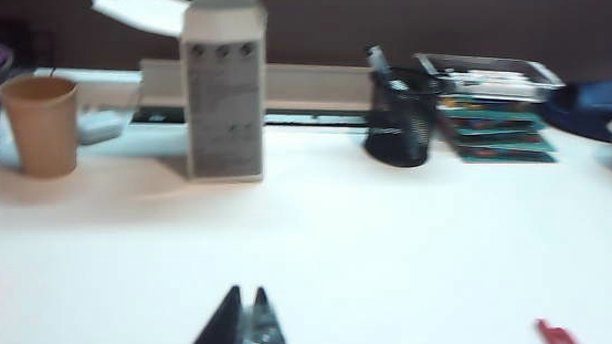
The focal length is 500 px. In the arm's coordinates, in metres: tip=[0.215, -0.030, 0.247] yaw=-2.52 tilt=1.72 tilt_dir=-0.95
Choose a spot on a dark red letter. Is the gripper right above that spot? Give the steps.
Dark red letter: at (558, 339)
Going straight down, the gripper lands: below the image
Error right in the image ≈ 0.213 m
Error up in the image ≈ 0.217 m
Image right, in the arm's axes = (cos(yaw), sin(yaw)) = (cos(-2.52), sin(-2.52)) = (-0.813, -0.582)
Image up, in the arm's axes = (-sin(yaw), cos(yaw)) = (0.582, -0.813)
Move = error right · image right + error up · image up = 0.213 · (-0.813, -0.582) + 0.217 · (0.582, -0.813) = (-0.047, -0.300) m
New position = tip + move = (0.215, -0.030) + (-0.047, -0.300) = (0.168, -0.330) m
Distance to move = √((-0.047)² + (-0.300)²) = 0.304 m
Lined up (within 0.02 m)? 0.304 ≥ 0.02, so no
